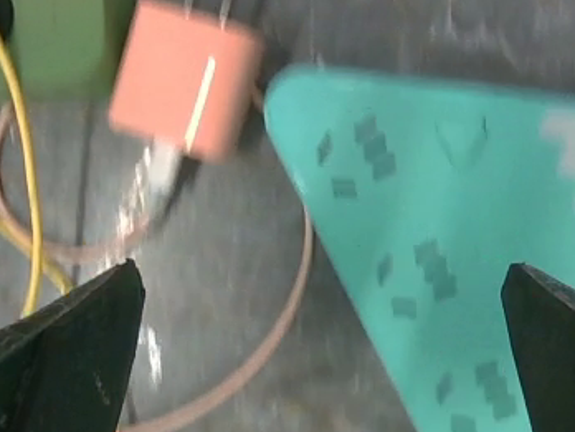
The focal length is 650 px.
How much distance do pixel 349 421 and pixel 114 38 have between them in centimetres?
15.6

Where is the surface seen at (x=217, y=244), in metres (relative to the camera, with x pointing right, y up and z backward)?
(-0.025, -0.010, -0.239)

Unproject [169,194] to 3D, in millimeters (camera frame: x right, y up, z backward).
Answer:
(-43, 8, -239)

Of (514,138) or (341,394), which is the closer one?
(514,138)

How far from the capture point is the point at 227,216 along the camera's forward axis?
0.238 metres

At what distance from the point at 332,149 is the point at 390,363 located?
7.0cm

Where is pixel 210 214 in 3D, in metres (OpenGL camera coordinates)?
(-0.028, 0.001, -0.238)

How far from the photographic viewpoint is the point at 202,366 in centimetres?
24.1

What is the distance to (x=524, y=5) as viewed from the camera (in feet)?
0.738

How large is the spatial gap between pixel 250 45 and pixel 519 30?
9.8cm

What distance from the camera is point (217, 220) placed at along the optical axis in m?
0.238

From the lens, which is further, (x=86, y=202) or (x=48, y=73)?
(x=86, y=202)

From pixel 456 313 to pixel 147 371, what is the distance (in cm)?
11.6

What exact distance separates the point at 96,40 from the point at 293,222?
0.090 m

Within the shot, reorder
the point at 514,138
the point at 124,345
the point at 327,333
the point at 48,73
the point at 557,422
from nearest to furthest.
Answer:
the point at 557,422 < the point at 124,345 < the point at 514,138 < the point at 48,73 < the point at 327,333

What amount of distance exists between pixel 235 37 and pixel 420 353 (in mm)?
115

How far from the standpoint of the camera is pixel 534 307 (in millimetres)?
128

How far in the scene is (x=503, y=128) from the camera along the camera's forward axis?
18.7 centimetres

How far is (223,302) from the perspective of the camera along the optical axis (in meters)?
0.239

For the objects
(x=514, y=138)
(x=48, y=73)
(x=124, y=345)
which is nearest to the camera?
(x=124, y=345)

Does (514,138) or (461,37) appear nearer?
(514,138)

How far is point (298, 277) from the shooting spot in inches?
9.27

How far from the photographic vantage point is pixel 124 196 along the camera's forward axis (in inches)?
9.48
